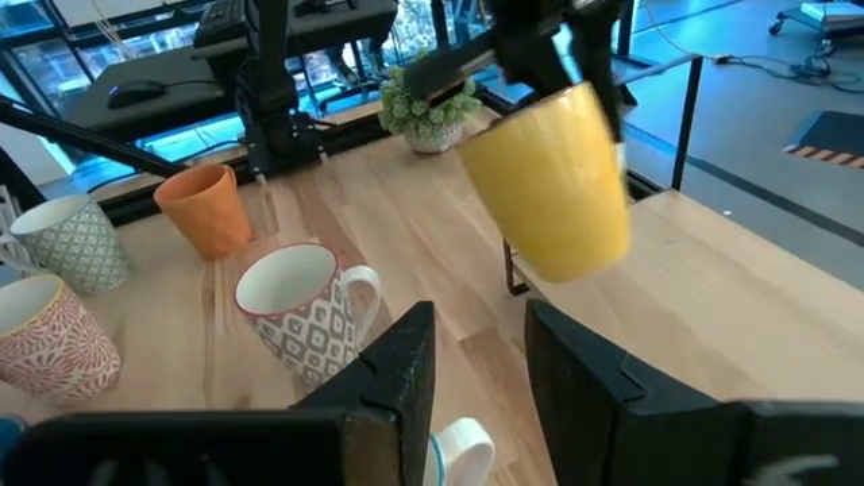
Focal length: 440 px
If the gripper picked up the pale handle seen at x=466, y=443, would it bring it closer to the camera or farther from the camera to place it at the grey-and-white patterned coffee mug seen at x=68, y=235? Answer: farther
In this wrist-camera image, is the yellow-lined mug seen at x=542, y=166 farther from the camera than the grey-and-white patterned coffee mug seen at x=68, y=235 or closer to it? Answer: closer
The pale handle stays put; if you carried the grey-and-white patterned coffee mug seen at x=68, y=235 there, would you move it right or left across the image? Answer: right
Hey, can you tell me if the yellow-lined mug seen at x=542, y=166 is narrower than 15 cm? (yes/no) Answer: yes
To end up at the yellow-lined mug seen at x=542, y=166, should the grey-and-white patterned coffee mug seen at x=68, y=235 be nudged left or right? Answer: right
